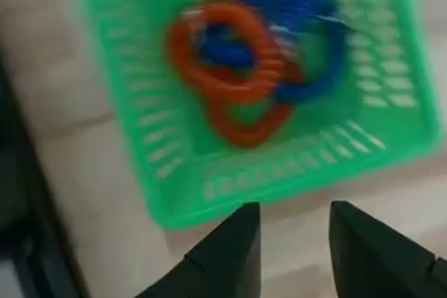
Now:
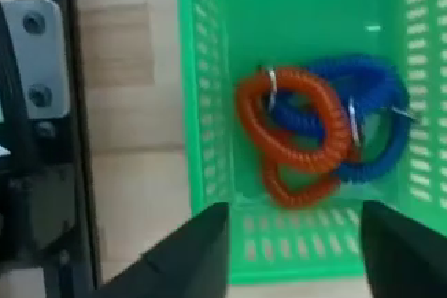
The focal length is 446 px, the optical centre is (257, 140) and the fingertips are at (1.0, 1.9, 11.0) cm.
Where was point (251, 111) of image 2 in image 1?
[183, 54]
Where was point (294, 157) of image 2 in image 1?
[237, 89]
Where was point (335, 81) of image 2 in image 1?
[260, 4]
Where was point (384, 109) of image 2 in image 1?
[316, 21]
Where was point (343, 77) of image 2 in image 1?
out of view
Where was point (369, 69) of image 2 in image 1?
out of view
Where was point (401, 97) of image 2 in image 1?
[330, 4]
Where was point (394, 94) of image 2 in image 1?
[322, 2]
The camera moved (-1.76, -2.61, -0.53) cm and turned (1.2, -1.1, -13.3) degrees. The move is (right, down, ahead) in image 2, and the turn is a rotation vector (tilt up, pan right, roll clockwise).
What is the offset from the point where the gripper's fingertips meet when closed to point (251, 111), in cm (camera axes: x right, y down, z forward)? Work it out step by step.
Same point in image 1: (183, 54)
Lens distortion: small
Corrected for the turn = (183, 54) rotated by (-1.2, 1.1, 13.3) degrees = (213, 50)
Disparity in y = 50 - 111 = -61 px
Pixels from centre = 50 - 140 = -90 px
Depth = (focal length × move down - pixels from centre × move ahead) / disparity = (446 × (-2.61) - (-90) × (-0.53)) / (-61) = (-1164.06 - 47.7) / (-61) = -1211.76 / (-61) = 19.9 cm
Right of the camera = (x - centre x) × depth / focal length = (251 - 257) × 19.9 / 446 = -0.3 cm
Down from the camera = (y - centre y) × depth / focal length = (111 - 140) × 19.9 / 446 = -1.3 cm
From the fingertips = (right, down, depth) - fingertips = (-0.3, -1.3, 19.9) - (1.0, 1.9, 11.0) = (-1.3, -3.2, 8.9) cm
If I closed now, would that point be between the fingertips? no
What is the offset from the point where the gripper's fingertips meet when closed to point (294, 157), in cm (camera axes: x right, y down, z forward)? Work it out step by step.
Same point in image 1: (237, 89)
Lens distortion: small
Corrected for the turn = (237, 89) rotated by (-1.2, 1.1, 13.3) degrees = (257, 96)
Disparity in y = 96 - 157 = -61 px
Pixels from centre = 96 - 140 = -44 px
Depth = (focal length × move down - pixels from centre × move ahead) / disparity = (446 × (-2.61) - (-44) × (-0.53)) / (-61) = (-1164.06 - 23.32) / (-61) = -1187.38 / (-61) = 19.5 cm
Right of the camera = (x - centre x) × depth / focal length = (294 - 257) × 19.5 / 446 = 1.6 cm
Down from the camera = (y - centre y) × depth / focal length = (157 - 140) × 19.5 / 446 = 0.7 cm
From the fingertips = (right, down, depth) - fingertips = (1.6, 0.7, 19.5) - (1.0, 1.9, 11.0) = (0.6, -1.2, 8.5) cm
If I closed now, would that point be between the fingertips? no
